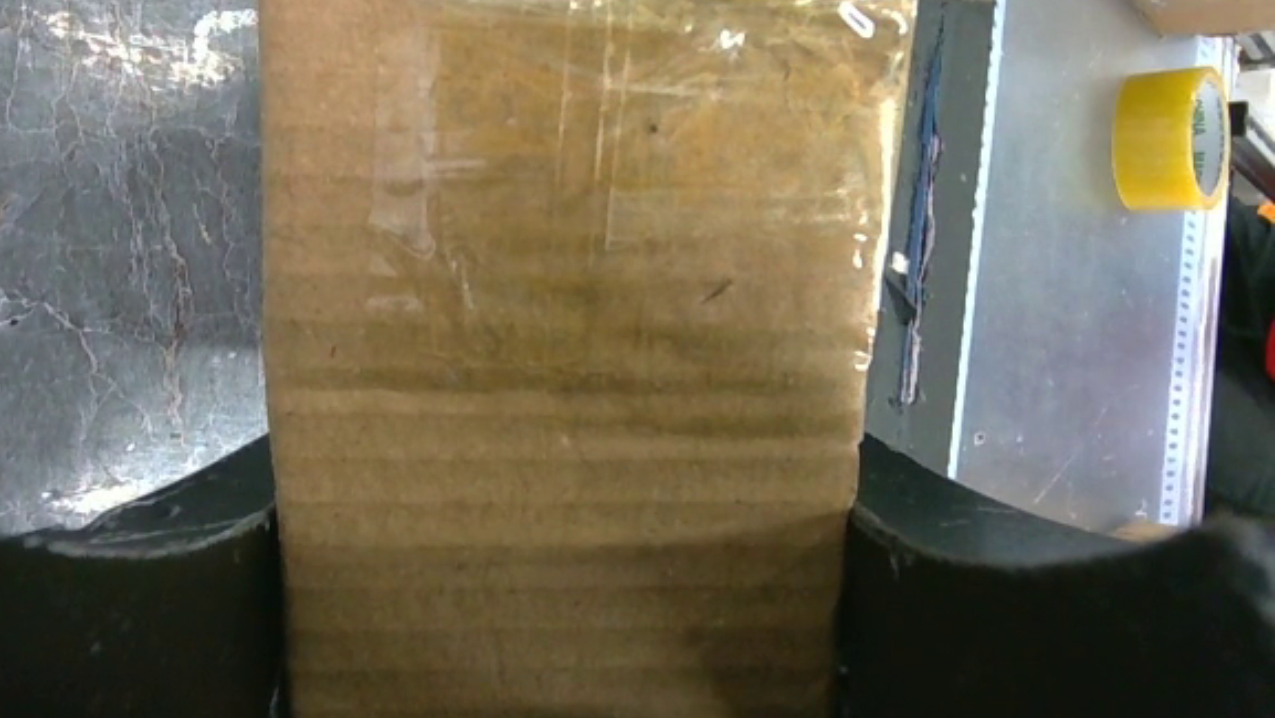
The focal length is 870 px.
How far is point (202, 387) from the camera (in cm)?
20.2
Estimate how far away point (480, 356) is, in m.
0.069
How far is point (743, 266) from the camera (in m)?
0.069
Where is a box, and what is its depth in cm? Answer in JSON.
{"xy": [580, 157], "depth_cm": 6.7}
